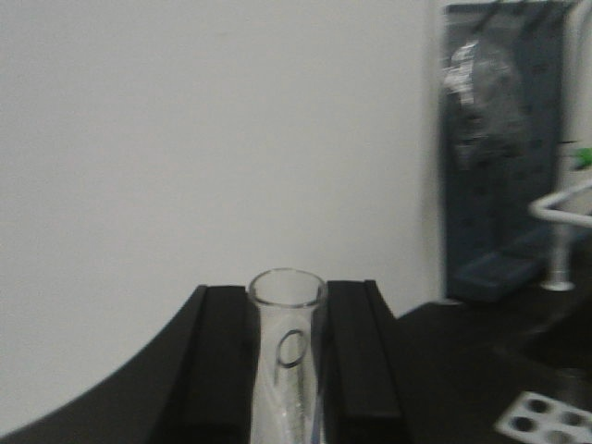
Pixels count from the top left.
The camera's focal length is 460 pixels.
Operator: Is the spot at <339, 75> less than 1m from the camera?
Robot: yes
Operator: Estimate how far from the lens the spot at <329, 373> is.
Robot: 0.093m
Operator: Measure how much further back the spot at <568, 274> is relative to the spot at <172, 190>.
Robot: 0.360m
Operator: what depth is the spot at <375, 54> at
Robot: 0.762m
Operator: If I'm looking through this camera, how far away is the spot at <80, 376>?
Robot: 0.560m
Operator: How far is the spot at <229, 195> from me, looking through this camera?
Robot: 0.645m
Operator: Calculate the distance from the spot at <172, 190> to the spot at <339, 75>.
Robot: 0.328m
